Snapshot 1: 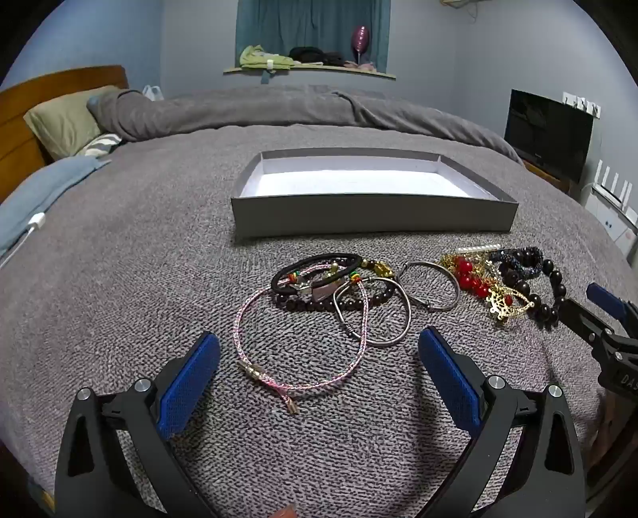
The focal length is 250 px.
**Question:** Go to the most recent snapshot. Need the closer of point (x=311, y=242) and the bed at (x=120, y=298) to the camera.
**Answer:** bed at (x=120, y=298)

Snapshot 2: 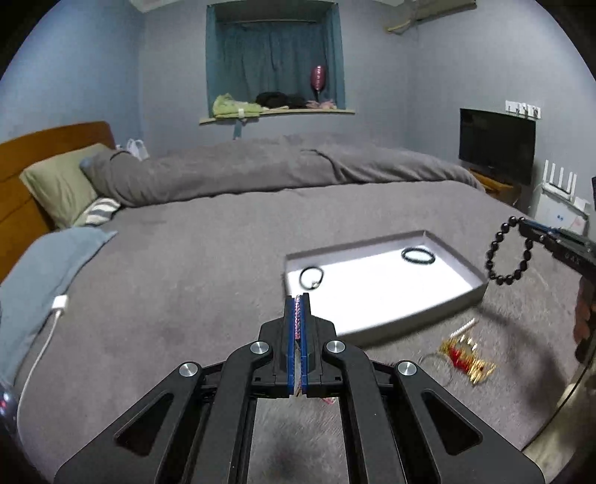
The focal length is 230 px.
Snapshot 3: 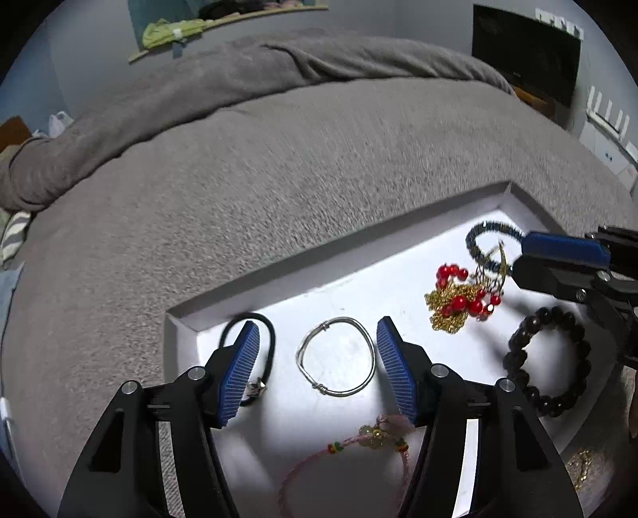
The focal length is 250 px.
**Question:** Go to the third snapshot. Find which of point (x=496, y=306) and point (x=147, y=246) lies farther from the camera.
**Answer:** point (x=147, y=246)

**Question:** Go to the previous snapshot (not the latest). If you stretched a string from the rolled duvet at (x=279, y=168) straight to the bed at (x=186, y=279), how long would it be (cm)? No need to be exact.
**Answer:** 57

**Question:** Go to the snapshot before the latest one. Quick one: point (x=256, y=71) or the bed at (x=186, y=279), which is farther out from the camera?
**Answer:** point (x=256, y=71)

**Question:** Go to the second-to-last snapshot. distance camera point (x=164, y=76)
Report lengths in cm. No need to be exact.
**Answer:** 154

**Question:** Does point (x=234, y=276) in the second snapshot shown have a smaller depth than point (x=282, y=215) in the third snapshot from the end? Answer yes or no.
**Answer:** no

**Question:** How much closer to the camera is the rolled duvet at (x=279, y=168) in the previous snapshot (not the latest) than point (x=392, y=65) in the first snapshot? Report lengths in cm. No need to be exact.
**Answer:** 91

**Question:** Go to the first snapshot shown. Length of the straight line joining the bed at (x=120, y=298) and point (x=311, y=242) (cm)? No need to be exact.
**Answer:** 15

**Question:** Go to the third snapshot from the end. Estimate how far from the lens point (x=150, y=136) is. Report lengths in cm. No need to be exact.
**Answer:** 68

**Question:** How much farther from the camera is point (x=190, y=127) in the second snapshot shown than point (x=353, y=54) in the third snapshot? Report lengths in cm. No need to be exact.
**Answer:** 148

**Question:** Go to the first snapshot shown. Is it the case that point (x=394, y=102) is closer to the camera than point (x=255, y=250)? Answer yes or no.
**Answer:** no

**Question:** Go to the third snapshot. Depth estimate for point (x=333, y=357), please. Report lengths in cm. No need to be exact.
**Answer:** 14

